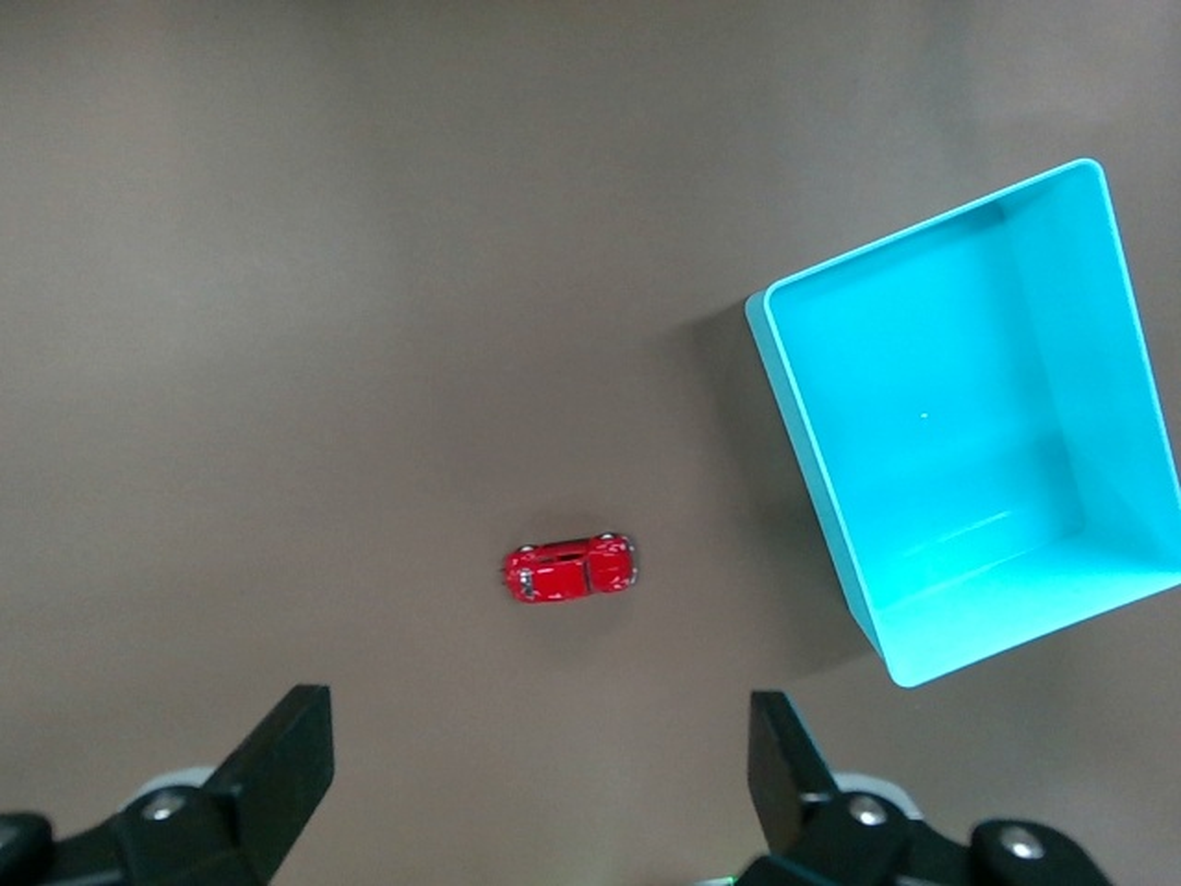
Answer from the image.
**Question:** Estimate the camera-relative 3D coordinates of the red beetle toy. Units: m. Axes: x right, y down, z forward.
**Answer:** (-0.022, 0.086, 0.493)

